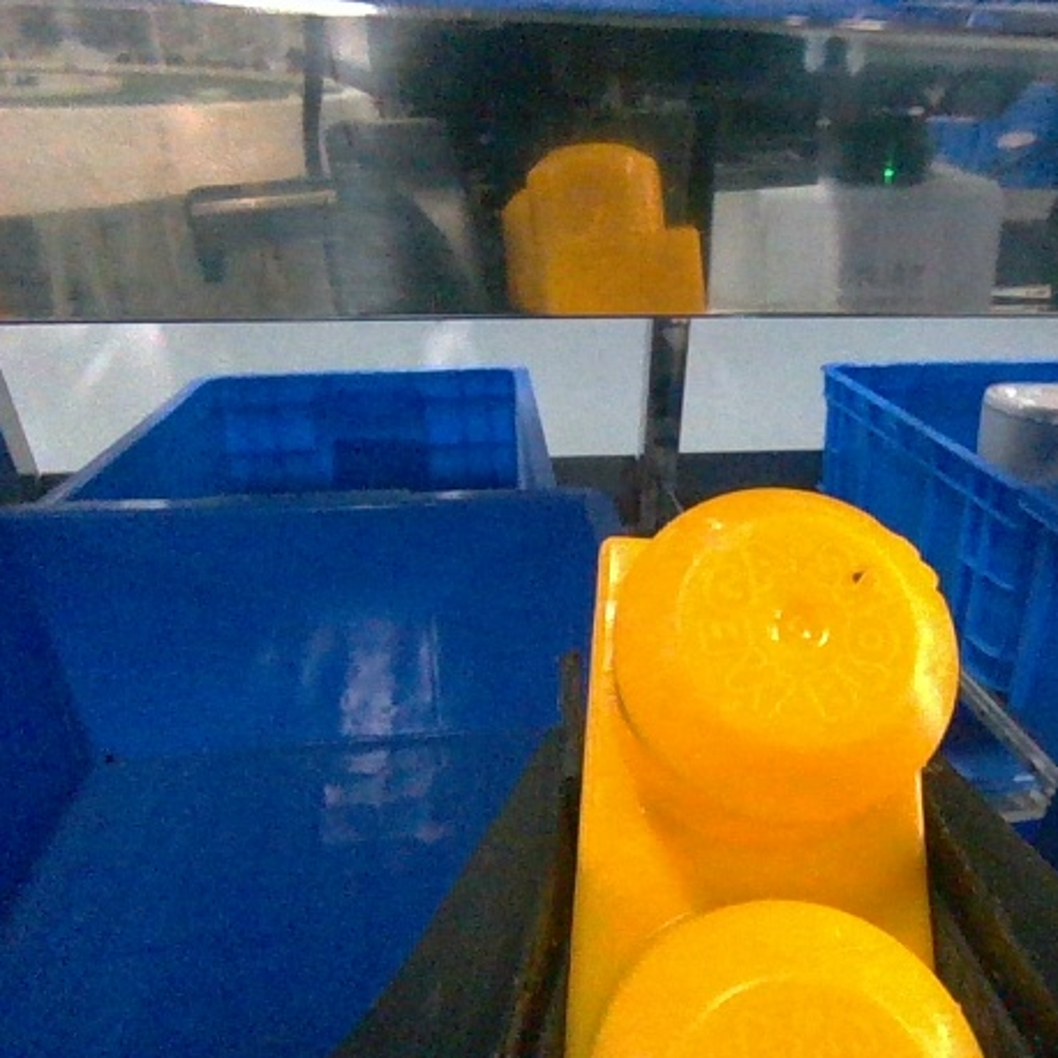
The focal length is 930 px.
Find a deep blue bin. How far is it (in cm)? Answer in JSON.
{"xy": [88, 927], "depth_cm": 47.3}
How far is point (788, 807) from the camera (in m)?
0.07
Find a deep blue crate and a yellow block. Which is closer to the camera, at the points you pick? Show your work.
Deep blue crate: at (400, 430), depth ≈ 97.4 cm
Yellow block: at (775, 675), depth ≈ 6.9 cm
Compare the depths: 6.9 < 97.4
Closer to the camera: yellow block
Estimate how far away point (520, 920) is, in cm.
6.8
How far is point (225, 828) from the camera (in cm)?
53.7
